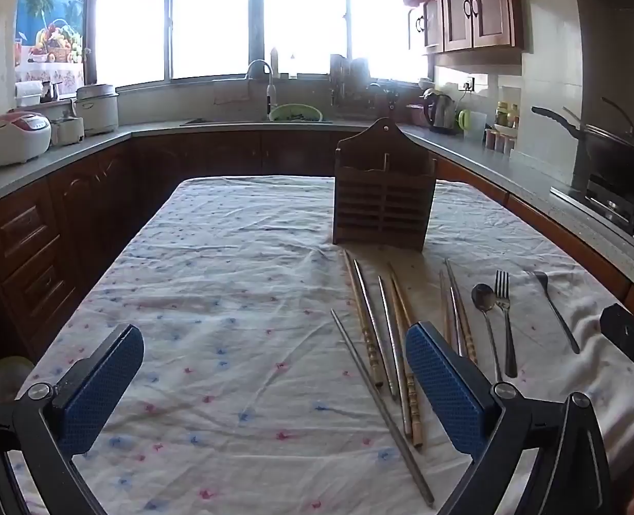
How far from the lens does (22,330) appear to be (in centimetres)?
65.7

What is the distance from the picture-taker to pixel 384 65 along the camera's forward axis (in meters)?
1.993

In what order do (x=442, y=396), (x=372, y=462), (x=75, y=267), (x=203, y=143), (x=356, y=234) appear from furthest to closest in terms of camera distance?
(x=203, y=143)
(x=75, y=267)
(x=356, y=234)
(x=372, y=462)
(x=442, y=396)

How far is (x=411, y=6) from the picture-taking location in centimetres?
158.1

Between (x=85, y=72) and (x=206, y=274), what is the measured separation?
2.480 meters

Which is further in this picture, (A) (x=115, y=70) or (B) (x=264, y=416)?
(A) (x=115, y=70)

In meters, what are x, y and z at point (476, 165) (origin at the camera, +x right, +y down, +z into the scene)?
(0.513, -0.274, 0.887)

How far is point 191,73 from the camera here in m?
1.890

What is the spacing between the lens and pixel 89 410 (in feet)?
0.200

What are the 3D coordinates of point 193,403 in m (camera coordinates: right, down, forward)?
(-0.092, 0.117, 0.218)

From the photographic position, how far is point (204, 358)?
26.0 cm

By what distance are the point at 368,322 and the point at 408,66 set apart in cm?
230.4

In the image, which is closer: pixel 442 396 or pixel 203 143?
pixel 442 396

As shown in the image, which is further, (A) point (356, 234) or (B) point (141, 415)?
(A) point (356, 234)

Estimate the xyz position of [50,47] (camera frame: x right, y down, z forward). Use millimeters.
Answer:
(-1663, -1341, 1136)

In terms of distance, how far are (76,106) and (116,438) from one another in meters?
1.881

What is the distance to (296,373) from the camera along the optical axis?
0.259m

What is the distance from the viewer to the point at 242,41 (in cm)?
182.7

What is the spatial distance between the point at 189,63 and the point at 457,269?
2292 mm

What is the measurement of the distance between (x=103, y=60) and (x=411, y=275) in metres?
2.649

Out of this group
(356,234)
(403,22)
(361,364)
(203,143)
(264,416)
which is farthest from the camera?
(403,22)

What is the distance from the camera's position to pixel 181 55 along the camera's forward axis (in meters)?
1.811

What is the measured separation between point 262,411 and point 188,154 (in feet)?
5.071
